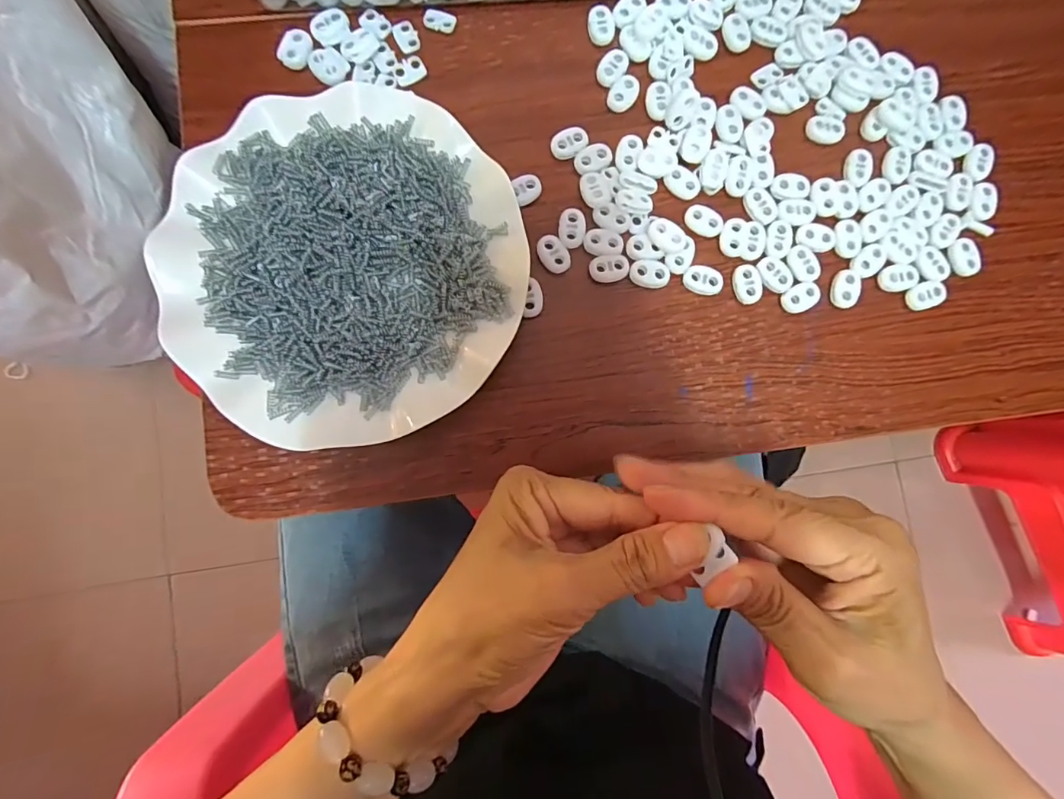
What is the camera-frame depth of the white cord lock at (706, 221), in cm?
28.0
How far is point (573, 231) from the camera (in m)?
0.272
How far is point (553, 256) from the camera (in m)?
0.273
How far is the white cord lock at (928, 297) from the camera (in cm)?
28.1
